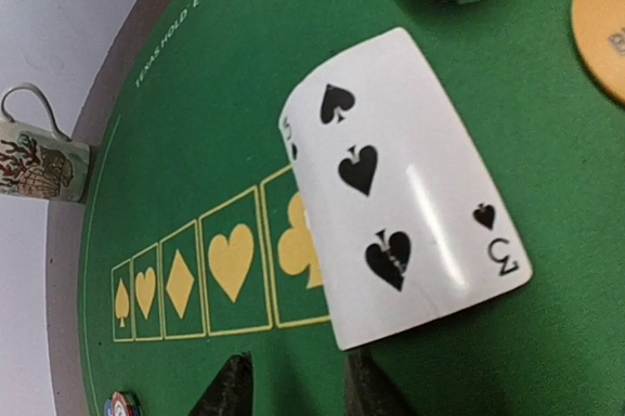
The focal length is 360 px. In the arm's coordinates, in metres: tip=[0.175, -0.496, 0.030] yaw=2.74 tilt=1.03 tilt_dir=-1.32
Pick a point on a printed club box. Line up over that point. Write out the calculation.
Printed club box: at (296, 250)
Going straight down, the gripper lands at: (328, 365)
Gap right in the picture ≈ -0.012 m
Gap up in the picture ≈ 0.037 m
Picture right, in the arm's axes = (cos(yaw), sin(yaw)) = (cos(2.74), sin(2.74)) = (-0.920, 0.391)
Picture up, in the arm's axes = (-sin(yaw), cos(yaw)) = (-0.391, -0.920)
Move = gap right * picture right + gap up * picture up = -0.012 * (-0.920, 0.391) + 0.037 * (-0.391, -0.920) = (-0.003, -0.039) m
Goal = tip + move = (0.175, -0.496) + (-0.003, -0.039) = (0.172, -0.535) m
Length of the move = sqrt((-0.003)^2 + (-0.039)^2) = 0.039 m
Lined up before the move (within 0.02 m)? 0.039 >= 0.02, so no
